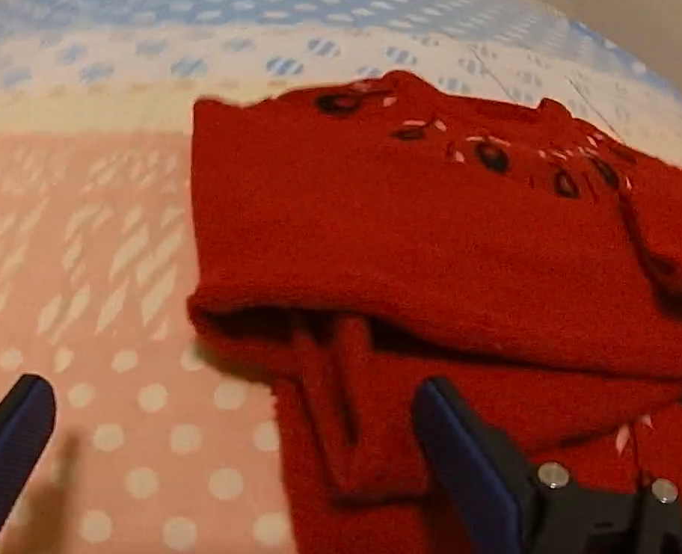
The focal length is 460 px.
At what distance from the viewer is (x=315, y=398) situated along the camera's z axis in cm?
13.4

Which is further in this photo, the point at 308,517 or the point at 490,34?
the point at 490,34

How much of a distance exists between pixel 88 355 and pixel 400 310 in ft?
0.35

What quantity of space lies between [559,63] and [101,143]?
541 millimetres

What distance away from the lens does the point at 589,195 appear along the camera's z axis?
0.26 metres

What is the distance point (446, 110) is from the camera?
0.983ft

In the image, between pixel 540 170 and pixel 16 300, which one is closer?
pixel 16 300

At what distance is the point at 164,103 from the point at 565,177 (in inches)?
10.45

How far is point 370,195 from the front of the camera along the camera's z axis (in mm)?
190

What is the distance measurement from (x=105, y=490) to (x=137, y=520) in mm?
14

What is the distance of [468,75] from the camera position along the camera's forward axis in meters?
0.39

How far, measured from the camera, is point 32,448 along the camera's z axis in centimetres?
8.2

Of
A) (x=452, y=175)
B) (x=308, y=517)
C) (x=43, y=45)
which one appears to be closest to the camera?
(x=308, y=517)

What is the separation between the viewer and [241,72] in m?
0.32

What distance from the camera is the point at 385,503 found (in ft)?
0.40

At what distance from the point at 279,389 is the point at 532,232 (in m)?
0.13

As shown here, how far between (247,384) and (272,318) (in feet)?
0.08

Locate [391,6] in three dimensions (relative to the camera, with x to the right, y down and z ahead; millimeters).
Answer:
(87, -357, 540)

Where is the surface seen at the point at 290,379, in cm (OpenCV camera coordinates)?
(-1.5, 3.3, 14.3)

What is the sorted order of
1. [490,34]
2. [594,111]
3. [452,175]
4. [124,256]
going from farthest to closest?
[490,34], [594,111], [452,175], [124,256]

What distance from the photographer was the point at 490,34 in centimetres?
51.9

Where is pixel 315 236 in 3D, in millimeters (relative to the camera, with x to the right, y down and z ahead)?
(-9, -14, 161)

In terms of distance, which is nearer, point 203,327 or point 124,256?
point 203,327
